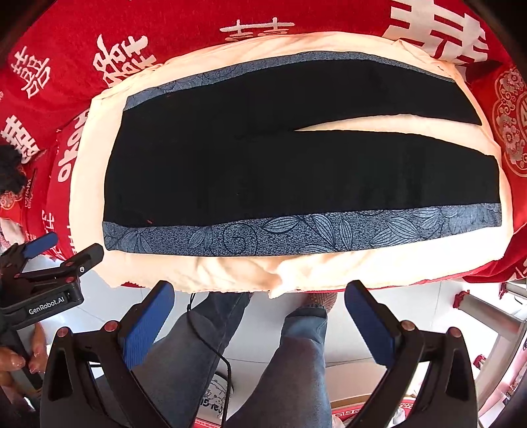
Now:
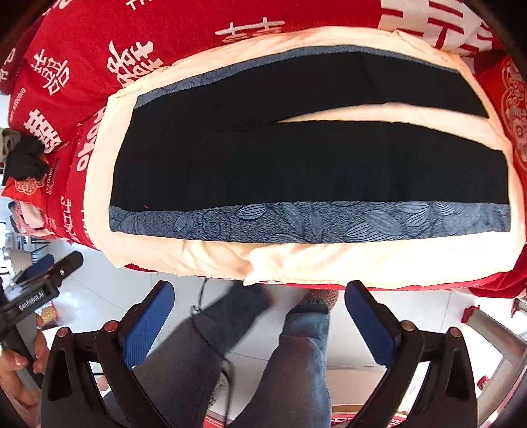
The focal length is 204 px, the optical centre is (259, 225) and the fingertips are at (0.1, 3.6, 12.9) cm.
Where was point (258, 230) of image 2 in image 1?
[288, 243]
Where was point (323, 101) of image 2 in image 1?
[339, 110]
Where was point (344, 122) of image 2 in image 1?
[363, 132]
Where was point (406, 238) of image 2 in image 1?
[420, 240]
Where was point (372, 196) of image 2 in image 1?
[393, 204]
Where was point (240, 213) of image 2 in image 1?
[268, 226]
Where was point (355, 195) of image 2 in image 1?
[379, 204]
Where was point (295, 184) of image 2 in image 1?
[325, 195]
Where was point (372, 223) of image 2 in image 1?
[393, 228]
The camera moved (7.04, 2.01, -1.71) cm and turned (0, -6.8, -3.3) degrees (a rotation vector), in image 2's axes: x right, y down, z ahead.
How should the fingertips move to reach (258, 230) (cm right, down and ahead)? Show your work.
In image 1: (288, 243)
Lens distortion: small
Corrected for the turn = (288, 243) rotated by (0, 6.8, 3.3) degrees = (312, 246)
Parallax in x = 312 − 258 = 54 px
Pixels from centre = 312 − 259 = 53 px
Depth = (focal length × move right − pixels from centre × move ahead) ÷ parallax = (204 × 7.04 − 53 × (-1.71)) ÷ 54 = (1436.16 − (-90.63)) ÷ 54 = 1526.79 ÷ 54 = 28.3 cm
Right of the camera = (x − centre x) × depth ÷ focal length = (258 − 259) × 28.3 ÷ 204 = -0.1 cm
Down from the camera = (y − centre y) × depth ÷ focal length = (230 − 225) × 28.3 ÷ 204 = 0.7 cm
Offset = (right, down, depth) − fingertips = (-0.1, 0.7, 28.3) − (0.1, 3.6, 12.9) = (-0.2, -2.9, 15.4) cm
Between the fingers? no
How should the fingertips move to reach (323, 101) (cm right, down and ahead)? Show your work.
In image 1: (339, 110)
Lens distortion: too large to triangulate
Depth by eye ≈ 25.1 cm
Right of the camera ≈ 9.5 cm
Down from the camera ≈ -18.3 cm
Offset = (right, down, depth) − fingertips = (9.5, -18.3, 25.1) − (0.1, 3.6, 12.9) = (9.4, -21.9, 12.2) cm
Between the fingers? no
